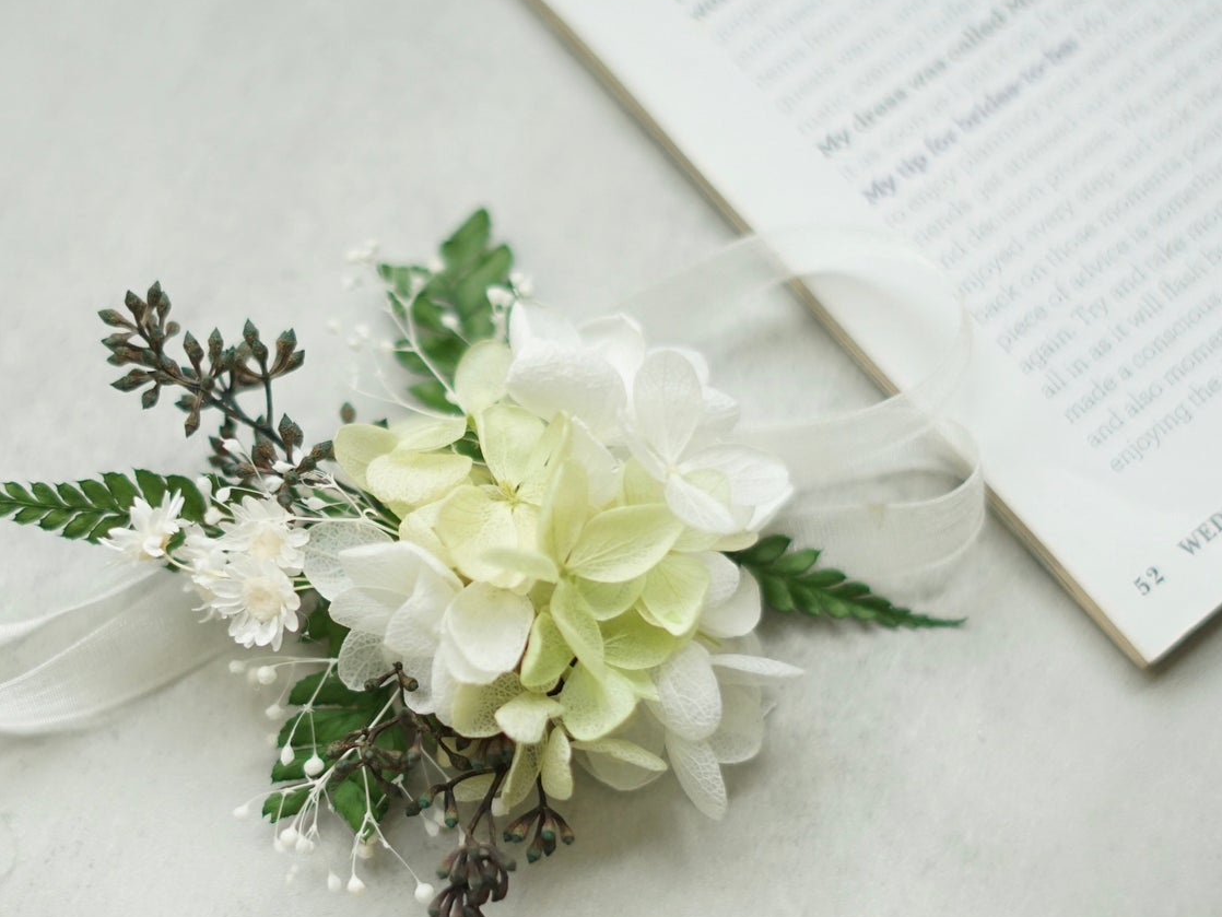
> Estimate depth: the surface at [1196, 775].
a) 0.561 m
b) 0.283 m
b)
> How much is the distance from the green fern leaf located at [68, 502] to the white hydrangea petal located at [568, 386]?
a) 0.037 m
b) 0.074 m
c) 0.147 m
b)
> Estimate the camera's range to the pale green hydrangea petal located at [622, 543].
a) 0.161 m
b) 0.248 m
b)
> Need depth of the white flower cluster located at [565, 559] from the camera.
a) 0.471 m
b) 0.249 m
b)
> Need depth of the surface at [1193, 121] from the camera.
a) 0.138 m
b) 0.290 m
b)
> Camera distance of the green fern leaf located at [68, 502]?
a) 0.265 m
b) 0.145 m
a)
